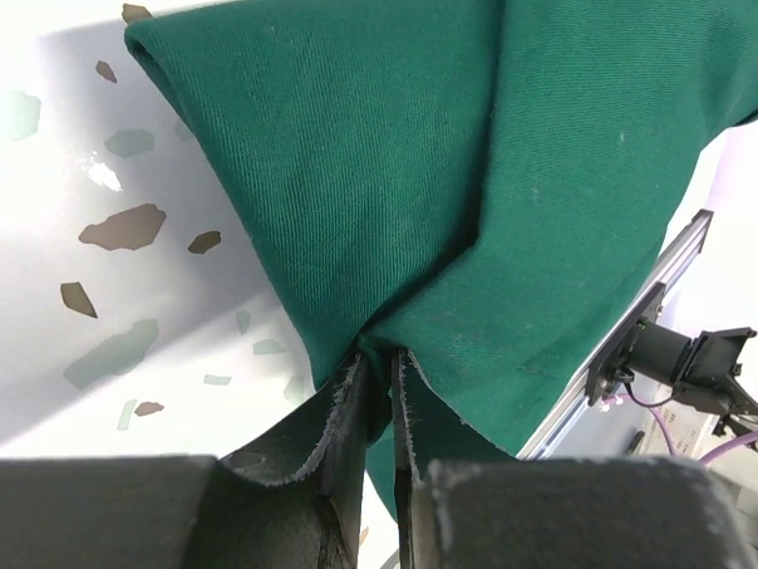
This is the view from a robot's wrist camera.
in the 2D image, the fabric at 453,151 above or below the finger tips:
above
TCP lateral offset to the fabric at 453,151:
2.2 cm right
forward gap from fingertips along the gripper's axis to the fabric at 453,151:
4.7 cm
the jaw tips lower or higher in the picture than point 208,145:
lower
